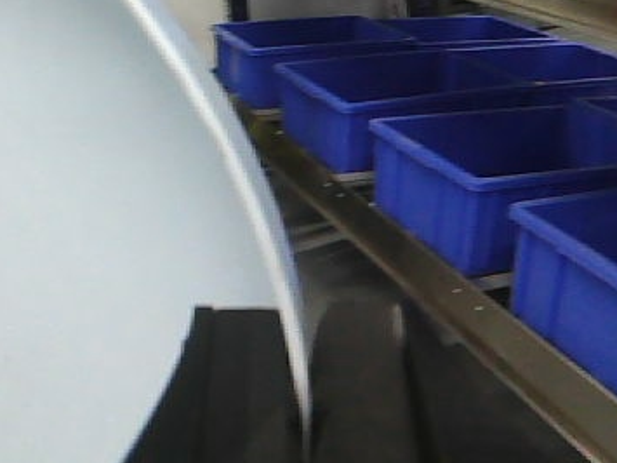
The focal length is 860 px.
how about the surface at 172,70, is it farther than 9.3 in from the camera Nope.
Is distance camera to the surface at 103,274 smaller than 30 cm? Yep.
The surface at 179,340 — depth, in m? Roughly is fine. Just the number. 0.15
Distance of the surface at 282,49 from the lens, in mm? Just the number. 2114
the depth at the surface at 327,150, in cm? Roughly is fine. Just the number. 185
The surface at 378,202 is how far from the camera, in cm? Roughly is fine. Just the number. 167
